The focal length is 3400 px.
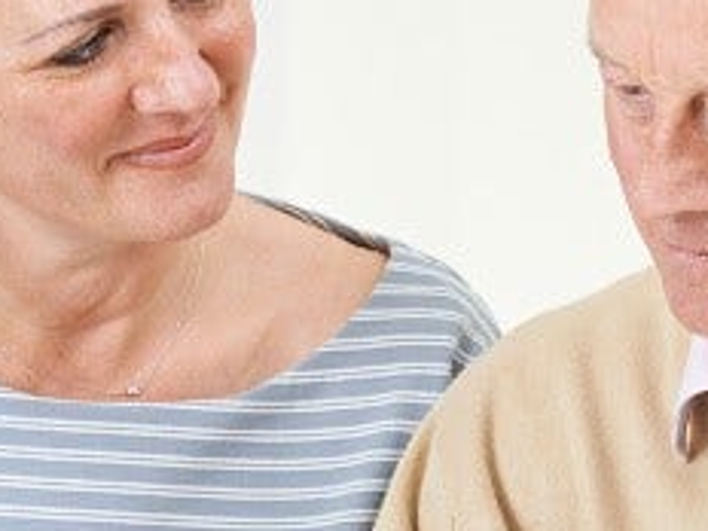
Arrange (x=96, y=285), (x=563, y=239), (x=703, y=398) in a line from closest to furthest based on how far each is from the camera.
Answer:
(x=703, y=398), (x=96, y=285), (x=563, y=239)

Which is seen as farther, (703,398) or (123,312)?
(123,312)

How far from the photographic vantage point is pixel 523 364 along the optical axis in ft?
6.62

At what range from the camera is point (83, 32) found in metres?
2.13

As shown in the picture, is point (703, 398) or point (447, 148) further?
point (447, 148)

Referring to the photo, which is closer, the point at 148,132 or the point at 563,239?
the point at 148,132

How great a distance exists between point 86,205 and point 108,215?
2cm

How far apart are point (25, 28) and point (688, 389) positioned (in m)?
0.51

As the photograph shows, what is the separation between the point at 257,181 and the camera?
4.30m

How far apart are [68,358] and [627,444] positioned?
1.64ft

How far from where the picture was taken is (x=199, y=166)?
216cm

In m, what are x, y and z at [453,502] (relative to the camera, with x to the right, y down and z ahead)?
(0.06, 0.14, 2.01)

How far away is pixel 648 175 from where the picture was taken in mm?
1735

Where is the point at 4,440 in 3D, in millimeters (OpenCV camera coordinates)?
(-230, 115, 2234)

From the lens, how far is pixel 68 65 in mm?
2140

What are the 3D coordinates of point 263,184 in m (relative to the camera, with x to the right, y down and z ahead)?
(-0.11, -0.10, 4.29)

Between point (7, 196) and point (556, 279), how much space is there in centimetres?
175

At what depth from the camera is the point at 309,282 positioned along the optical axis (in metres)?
2.32

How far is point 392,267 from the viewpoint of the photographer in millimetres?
2312

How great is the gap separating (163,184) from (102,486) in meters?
0.22

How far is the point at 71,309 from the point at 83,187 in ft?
0.48

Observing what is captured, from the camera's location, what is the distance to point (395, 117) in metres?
4.13

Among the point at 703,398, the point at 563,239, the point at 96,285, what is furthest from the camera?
the point at 563,239
